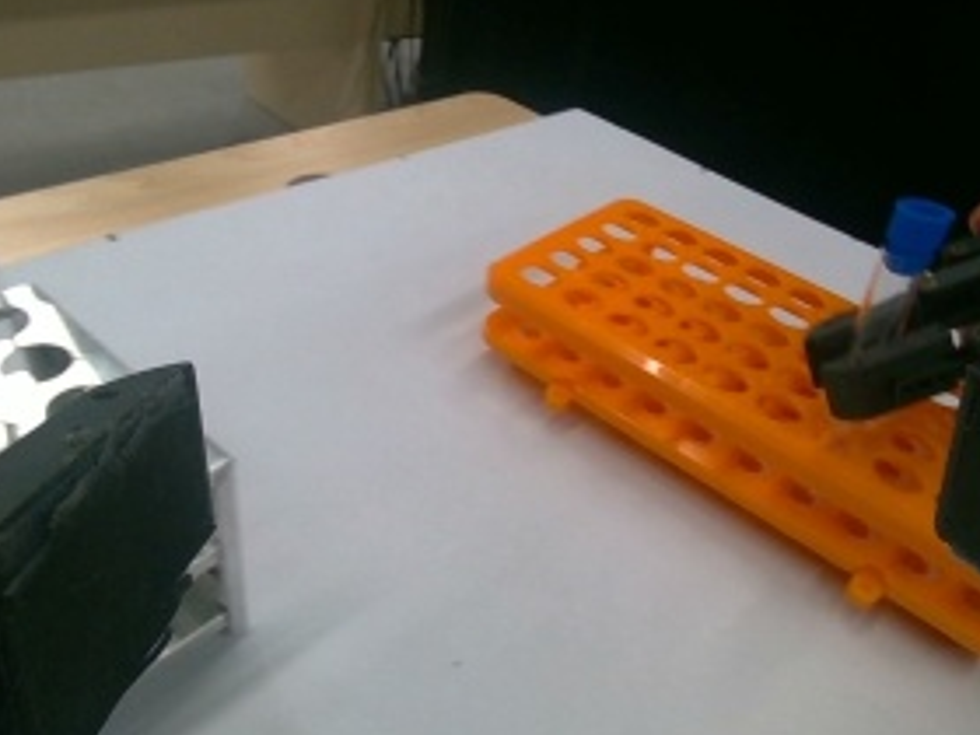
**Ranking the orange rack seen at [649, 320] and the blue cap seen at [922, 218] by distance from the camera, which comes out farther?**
the orange rack

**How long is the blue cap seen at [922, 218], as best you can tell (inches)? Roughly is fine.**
~1in

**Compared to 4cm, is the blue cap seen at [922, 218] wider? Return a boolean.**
false

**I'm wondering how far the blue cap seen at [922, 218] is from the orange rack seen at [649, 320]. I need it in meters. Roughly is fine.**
~0.11m

